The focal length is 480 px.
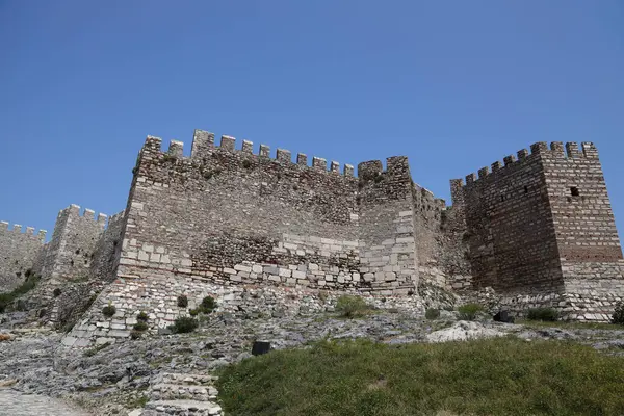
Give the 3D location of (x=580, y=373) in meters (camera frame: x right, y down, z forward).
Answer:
(4.86, 3.00, 8.72)

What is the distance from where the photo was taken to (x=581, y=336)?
502 inches

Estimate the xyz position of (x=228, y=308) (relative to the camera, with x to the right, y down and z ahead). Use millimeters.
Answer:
(-3286, 3940, 18938)

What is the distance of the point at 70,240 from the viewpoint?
1273 inches

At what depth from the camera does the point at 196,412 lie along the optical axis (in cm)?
969

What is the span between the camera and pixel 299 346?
43.5 ft

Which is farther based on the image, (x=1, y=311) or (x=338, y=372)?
(x=1, y=311)

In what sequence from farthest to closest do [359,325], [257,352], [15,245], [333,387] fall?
1. [15,245]
2. [359,325]
3. [257,352]
4. [333,387]

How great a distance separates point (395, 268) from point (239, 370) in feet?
39.1

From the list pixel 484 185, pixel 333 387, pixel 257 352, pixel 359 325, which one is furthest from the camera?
pixel 484 185

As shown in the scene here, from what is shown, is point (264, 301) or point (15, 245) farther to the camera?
point (15, 245)

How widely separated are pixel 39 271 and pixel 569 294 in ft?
108

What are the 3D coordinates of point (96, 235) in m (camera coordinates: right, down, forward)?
(-15.01, 1.92, 33.56)

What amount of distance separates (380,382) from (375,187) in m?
15.3

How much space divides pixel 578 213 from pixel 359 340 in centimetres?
1431

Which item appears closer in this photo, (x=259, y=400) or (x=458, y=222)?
(x=259, y=400)

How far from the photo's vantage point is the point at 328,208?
23562 mm

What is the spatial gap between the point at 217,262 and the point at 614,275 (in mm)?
16613

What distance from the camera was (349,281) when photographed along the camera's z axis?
73.6 feet

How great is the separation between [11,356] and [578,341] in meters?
16.5

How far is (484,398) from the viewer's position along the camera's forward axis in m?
8.34

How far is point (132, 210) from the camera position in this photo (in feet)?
62.9

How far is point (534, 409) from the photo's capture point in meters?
7.91
